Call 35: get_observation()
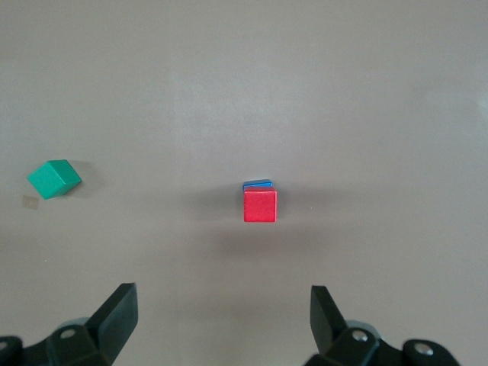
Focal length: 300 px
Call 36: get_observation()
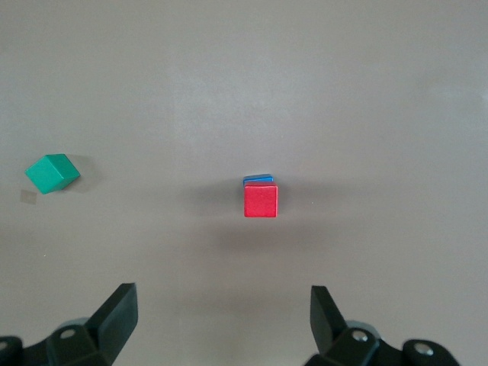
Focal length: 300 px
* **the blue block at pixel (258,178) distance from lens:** 49.4 cm
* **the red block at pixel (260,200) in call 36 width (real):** 5.0 cm
